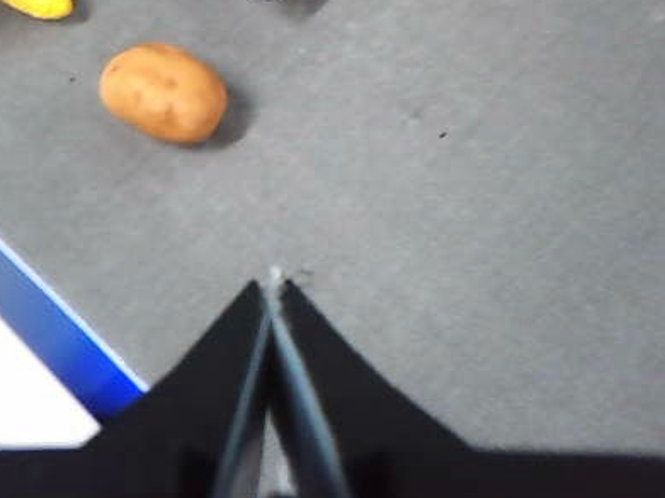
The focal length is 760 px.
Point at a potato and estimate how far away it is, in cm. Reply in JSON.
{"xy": [155, 85], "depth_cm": 50.6}
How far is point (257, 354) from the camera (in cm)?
10.4
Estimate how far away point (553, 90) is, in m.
0.542
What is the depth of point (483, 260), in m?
0.486
